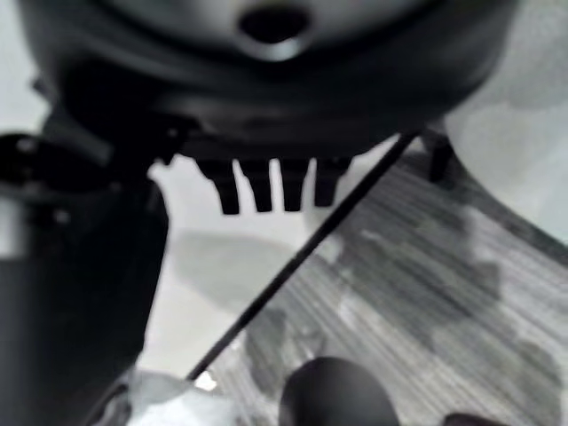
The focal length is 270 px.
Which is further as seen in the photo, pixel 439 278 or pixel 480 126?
pixel 439 278

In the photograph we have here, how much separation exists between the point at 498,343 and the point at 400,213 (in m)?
0.329

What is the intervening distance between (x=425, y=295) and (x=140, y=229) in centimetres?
66.3

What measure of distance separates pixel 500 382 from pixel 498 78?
21.24 inches

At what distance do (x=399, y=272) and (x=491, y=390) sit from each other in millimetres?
268

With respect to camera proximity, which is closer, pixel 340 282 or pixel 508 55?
pixel 508 55

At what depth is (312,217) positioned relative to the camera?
2.315ft

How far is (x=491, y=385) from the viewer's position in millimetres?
501

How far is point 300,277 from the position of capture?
2.511 ft

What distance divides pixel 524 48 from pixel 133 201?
0.965 ft

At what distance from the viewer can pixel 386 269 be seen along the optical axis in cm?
65.8

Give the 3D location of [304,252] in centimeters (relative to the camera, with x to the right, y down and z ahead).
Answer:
(6.2, 8.7, 76.1)

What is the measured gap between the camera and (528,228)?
1.825 feet

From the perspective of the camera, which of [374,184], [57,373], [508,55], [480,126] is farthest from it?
[374,184]

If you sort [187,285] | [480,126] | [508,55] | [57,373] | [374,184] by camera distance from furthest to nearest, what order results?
[374,184] > [187,285] > [480,126] > [508,55] > [57,373]

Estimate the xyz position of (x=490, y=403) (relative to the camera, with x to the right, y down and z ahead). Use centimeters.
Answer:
(38.6, 33.8, 49.3)

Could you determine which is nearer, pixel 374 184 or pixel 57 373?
pixel 57 373

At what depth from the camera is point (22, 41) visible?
236 millimetres

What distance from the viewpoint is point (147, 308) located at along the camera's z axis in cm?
8.3

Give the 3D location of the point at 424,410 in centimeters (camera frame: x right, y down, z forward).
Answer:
(28.5, 37.9, 53.7)

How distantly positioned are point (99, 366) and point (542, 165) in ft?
1.290

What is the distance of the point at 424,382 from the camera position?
554 mm

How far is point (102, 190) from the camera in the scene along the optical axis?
0.061m
